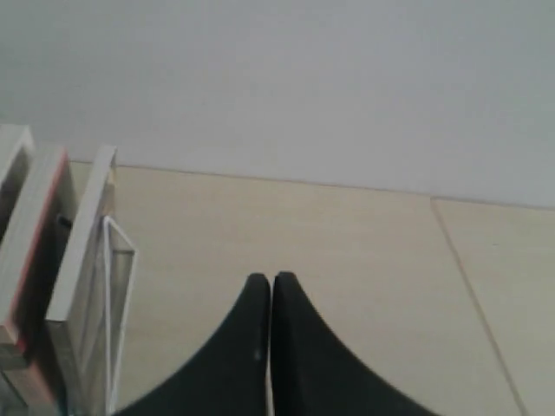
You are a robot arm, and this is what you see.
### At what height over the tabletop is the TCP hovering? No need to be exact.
34 cm

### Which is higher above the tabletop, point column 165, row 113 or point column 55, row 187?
point column 55, row 187

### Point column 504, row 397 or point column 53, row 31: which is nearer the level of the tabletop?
point column 504, row 397

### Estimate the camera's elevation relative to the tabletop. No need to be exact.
44 cm

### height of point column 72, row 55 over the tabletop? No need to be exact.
18 cm

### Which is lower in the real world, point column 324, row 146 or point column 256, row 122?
point column 324, row 146

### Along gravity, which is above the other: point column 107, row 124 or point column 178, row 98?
point column 178, row 98

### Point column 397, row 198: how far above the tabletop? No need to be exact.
0 cm

